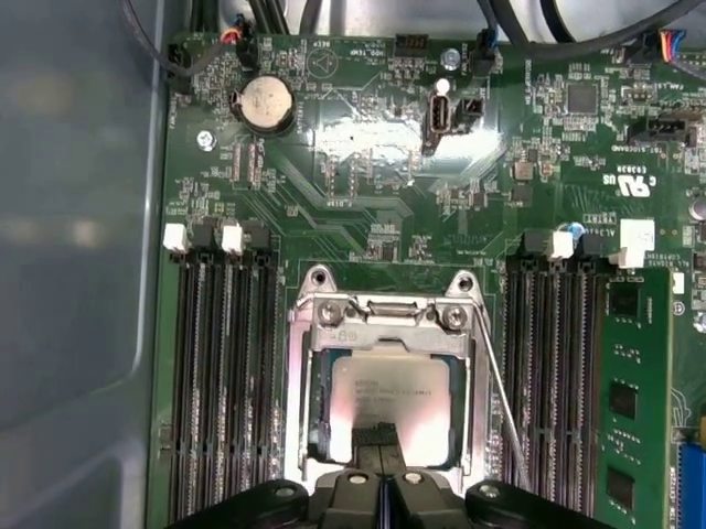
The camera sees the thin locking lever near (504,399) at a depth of 16.3 centimeters.
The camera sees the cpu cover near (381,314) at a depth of 16.1 centimeters.
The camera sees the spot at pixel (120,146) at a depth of 14.5 centimeters.
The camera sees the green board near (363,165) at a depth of 17.0 centimeters.
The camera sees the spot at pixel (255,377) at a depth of 16.5 centimeters.
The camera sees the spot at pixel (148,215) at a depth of 16.4 centimeters.
